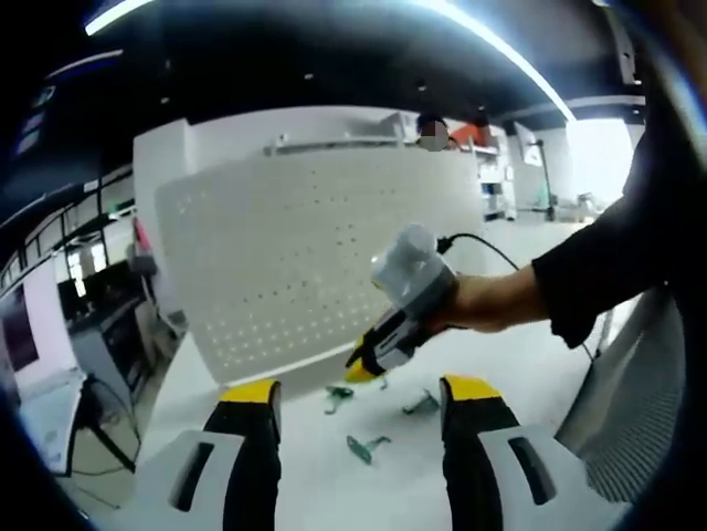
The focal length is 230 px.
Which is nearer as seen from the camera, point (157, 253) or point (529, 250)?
point (529, 250)

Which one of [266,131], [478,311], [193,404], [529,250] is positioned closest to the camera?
[478,311]

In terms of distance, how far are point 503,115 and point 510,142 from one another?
88.8 centimetres

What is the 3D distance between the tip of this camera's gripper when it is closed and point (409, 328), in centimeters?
11.5

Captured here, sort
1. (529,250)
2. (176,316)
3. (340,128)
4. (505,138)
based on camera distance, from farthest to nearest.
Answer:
(505,138), (340,128), (176,316), (529,250)

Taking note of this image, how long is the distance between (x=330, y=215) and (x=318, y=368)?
27.2 cm

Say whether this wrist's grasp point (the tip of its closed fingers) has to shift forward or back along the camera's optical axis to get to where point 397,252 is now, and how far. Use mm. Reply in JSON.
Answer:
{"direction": "forward", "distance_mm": 80}

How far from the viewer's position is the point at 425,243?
0.201 meters

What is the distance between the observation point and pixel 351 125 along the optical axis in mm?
2706

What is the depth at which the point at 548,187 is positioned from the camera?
144.2cm

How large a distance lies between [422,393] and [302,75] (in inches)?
112.17

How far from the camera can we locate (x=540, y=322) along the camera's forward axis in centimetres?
36.0

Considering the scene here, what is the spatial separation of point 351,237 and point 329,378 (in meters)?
0.249

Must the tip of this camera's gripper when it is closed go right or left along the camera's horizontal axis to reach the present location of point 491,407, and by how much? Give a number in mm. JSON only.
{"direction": "right", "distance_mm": 55}

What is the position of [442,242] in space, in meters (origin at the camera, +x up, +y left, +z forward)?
(0.029, -0.089, 0.232)

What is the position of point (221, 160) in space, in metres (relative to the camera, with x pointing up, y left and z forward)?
(1.283, 1.582, 2.201)

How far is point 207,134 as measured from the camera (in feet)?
6.719

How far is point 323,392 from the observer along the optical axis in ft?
1.096

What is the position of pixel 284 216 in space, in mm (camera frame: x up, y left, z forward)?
(87, 116, 357)

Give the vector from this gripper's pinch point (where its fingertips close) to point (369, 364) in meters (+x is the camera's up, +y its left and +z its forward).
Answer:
(-0.056, -0.017, 0.127)

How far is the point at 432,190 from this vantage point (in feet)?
1.566

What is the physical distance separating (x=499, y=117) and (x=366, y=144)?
3.275m

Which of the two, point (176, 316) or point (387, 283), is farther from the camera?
point (176, 316)

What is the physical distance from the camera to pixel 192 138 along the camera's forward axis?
77.97 inches

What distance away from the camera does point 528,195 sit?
374.5cm

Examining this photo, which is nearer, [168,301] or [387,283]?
[387,283]

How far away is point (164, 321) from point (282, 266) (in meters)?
1.748
